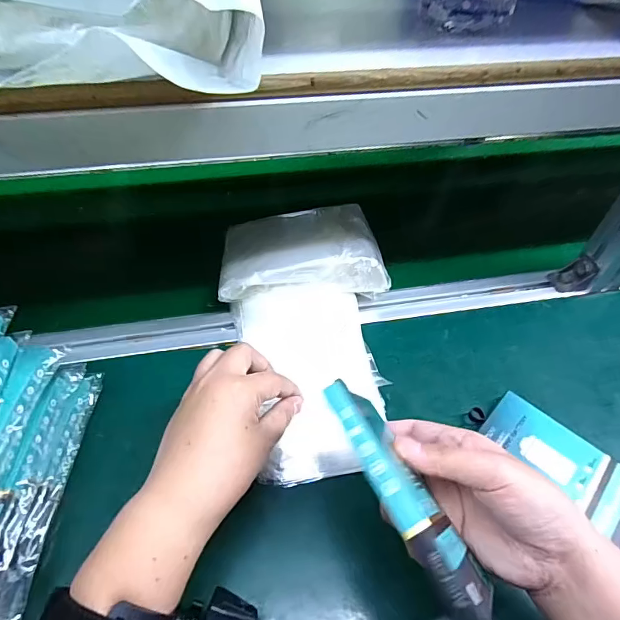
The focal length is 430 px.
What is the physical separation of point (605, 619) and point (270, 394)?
0.222 m

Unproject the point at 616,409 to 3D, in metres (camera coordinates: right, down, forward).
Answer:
(0.282, 0.092, 0.394)

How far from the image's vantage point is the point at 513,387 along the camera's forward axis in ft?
1.314

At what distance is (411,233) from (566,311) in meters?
0.434

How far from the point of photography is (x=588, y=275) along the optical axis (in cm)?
48.7

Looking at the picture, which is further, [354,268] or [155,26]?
[354,268]

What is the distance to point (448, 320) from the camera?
46.3cm

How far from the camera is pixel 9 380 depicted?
0.303 m

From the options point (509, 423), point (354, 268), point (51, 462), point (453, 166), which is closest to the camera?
point (51, 462)

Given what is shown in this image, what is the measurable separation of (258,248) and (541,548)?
371mm

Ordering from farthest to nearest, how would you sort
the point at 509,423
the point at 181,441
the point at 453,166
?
the point at 453,166 > the point at 509,423 > the point at 181,441

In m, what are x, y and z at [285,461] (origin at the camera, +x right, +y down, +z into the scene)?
(-0.020, 0.124, 0.350)

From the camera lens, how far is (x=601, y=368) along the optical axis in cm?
42.8

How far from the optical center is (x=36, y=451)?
307 millimetres

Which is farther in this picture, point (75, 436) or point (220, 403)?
point (75, 436)

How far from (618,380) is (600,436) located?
76mm

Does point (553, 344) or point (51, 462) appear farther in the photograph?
point (553, 344)

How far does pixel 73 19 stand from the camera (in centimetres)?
25.7

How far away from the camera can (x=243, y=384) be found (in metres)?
0.279

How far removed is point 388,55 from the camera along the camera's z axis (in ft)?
1.860

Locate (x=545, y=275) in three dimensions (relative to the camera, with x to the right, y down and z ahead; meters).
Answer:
(0.282, -0.041, 0.513)

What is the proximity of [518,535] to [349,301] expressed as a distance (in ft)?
0.826

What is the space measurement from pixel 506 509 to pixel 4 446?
1.033 feet
